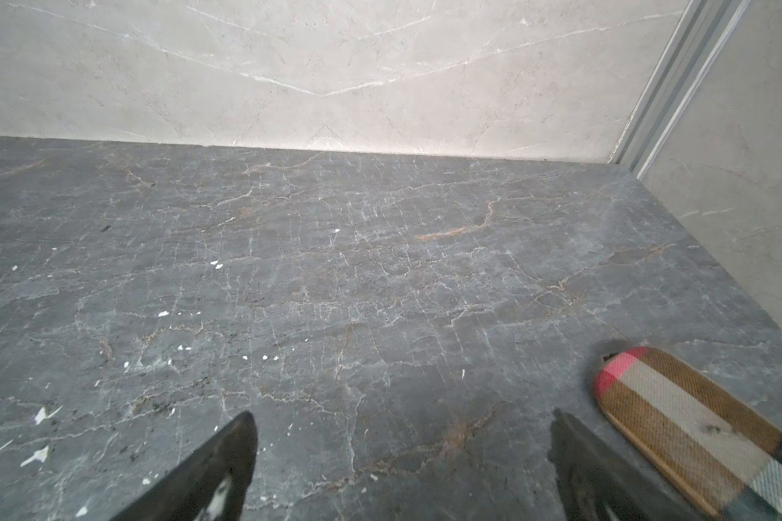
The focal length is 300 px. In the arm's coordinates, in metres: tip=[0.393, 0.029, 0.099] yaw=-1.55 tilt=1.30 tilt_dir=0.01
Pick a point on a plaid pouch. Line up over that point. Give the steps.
Plaid pouch: at (689, 427)
Where the gripper would land: (403, 496)
Error right in the picture ~ 0.149 m
Error up in the picture ~ 0.024 m
Picture right, in the arm's axes = (cos(yaw), sin(yaw)) = (cos(-1.55), sin(-1.55)) = (0.021, -1.000)
Picture up, in the arm's axes = (-sin(yaw), cos(yaw)) = (1.000, 0.021)
Move = error right * picture right + error up * picture up = 0.149 * (0.021, -1.000) + 0.024 * (1.000, 0.021) = (0.027, -0.148) m
New position = tip + move = (0.393, 0.029) + (0.027, -0.148) = (0.420, -0.119) m
Distance to move = sqrt(0.027**2 + (-0.148)**2) = 0.150 m
Lined up before the move (within 0.02 m)? 0.150 >= 0.02, so no
